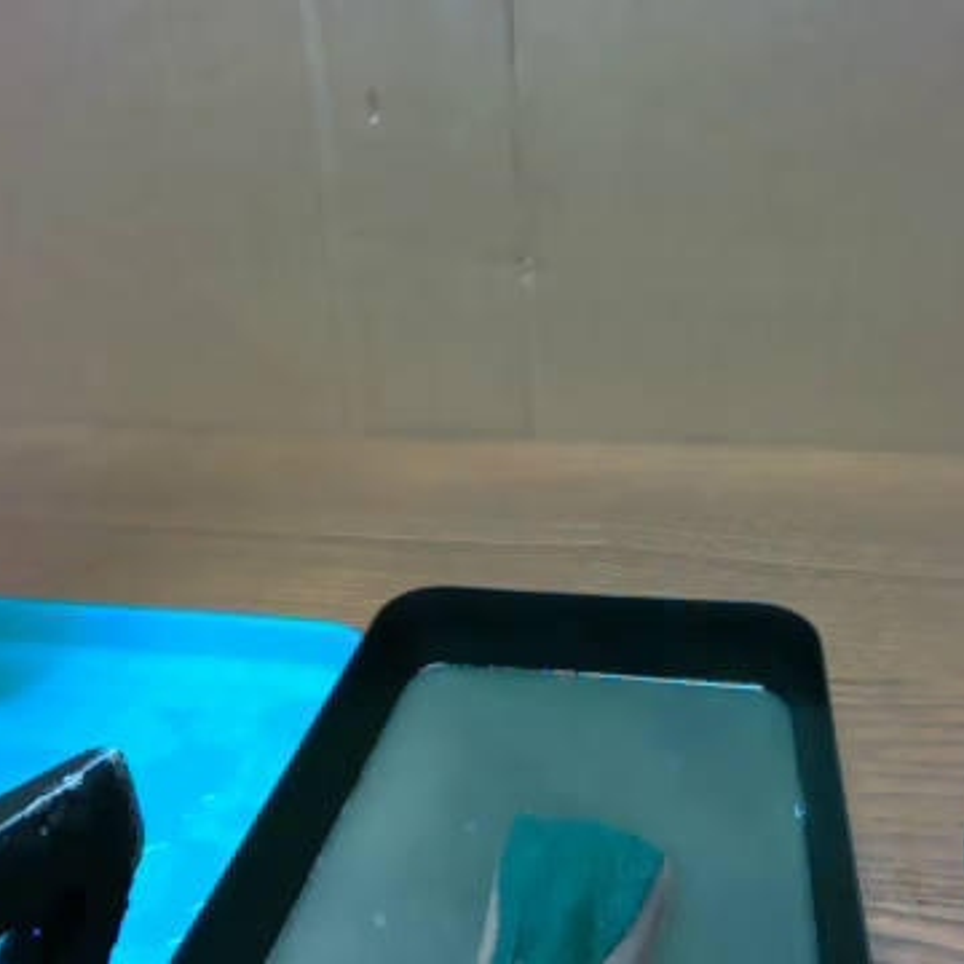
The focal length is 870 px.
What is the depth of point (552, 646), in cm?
39.3
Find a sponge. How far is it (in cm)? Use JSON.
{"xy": [577, 909], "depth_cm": 25.8}
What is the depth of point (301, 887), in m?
0.295
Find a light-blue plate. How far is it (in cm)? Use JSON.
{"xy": [6, 684], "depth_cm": 41.1}
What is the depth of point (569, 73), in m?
0.548
